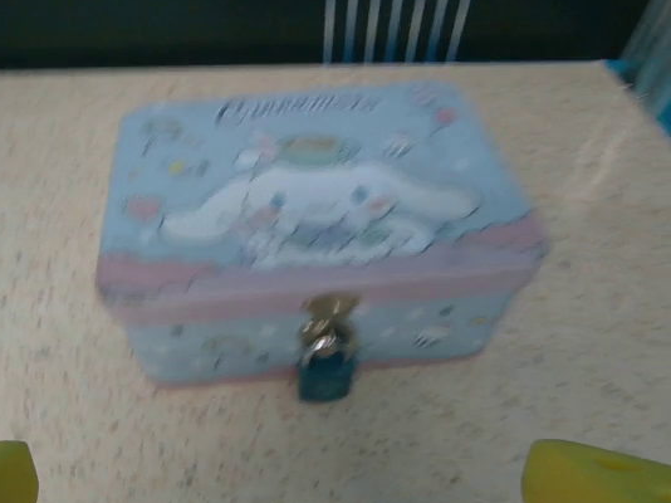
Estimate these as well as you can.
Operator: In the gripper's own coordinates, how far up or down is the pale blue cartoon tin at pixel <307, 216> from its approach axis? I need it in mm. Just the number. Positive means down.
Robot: -8
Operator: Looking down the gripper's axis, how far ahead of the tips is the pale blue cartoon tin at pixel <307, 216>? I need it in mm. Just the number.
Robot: 123
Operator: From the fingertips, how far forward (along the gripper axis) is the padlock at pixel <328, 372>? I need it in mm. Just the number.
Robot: 104
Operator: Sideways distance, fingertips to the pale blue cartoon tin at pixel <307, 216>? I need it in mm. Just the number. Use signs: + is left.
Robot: -13
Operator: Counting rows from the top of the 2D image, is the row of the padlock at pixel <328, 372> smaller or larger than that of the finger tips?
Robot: smaller
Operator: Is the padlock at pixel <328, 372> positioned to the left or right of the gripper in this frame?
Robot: right
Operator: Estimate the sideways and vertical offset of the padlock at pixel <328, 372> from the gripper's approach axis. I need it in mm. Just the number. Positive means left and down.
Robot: (-23, 56)
